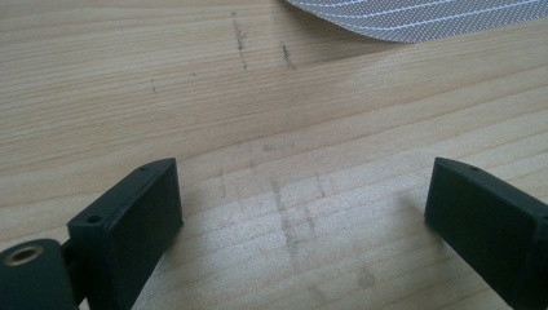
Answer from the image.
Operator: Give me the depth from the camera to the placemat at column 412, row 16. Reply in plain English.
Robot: From the viewpoint of this photo, the placemat at column 412, row 16 is 15.4 cm away.
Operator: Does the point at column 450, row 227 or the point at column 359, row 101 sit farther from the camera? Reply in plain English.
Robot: Checking the point at column 450, row 227 against the point at column 359, row 101, the farther from the camera turns out to be the point at column 359, row 101.
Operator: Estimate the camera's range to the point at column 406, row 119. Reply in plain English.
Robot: Looking through the camera, the point at column 406, row 119 is about 12.3 cm away.
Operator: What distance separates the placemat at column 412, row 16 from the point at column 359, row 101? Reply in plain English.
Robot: The distance of the placemat at column 412, row 16 from the point at column 359, row 101 is about 7.0 cm.
